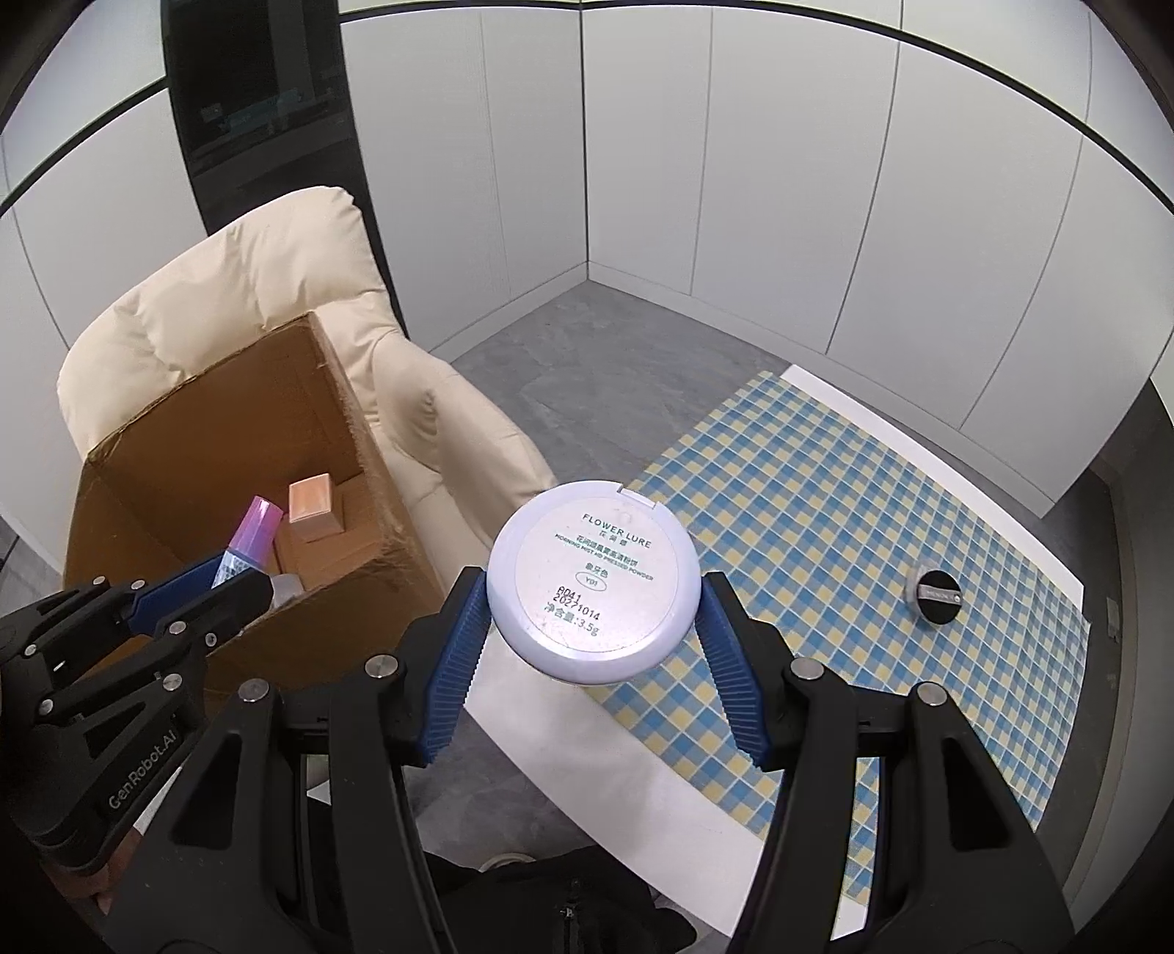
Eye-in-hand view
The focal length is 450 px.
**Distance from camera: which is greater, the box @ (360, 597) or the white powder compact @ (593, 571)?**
the box

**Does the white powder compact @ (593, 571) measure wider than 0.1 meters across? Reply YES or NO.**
NO

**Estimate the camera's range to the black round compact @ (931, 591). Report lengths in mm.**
302 millimeters

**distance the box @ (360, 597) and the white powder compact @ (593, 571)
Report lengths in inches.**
6.0 inches

